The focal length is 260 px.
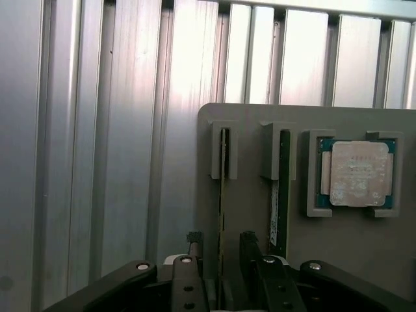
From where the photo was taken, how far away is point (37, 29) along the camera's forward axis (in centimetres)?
17.5

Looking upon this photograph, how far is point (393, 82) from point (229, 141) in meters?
0.138

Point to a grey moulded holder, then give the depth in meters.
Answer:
(338, 247), 0.182 meters

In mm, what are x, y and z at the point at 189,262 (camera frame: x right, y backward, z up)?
(-7, -103, -42)

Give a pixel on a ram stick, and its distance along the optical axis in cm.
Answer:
[222,196], 15.2 cm

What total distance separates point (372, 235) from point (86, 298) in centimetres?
18.9

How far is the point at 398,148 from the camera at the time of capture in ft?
0.556

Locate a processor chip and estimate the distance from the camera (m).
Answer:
(361, 171), 0.167 m

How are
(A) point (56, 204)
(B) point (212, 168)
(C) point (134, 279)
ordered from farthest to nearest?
(A) point (56, 204) → (B) point (212, 168) → (C) point (134, 279)

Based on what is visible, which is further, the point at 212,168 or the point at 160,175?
the point at 160,175

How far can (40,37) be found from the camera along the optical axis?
6.91 inches

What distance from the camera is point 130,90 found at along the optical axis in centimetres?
18.0

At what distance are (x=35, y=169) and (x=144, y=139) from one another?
0.080 m

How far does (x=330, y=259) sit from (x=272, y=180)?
7.3cm

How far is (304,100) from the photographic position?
184mm

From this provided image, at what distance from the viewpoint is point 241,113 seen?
17.7 cm

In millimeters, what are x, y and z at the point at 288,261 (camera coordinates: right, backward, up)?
(58, -181, -73)

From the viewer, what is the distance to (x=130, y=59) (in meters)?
0.179

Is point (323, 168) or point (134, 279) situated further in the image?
point (323, 168)

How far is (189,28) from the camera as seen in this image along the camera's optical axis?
18.0cm
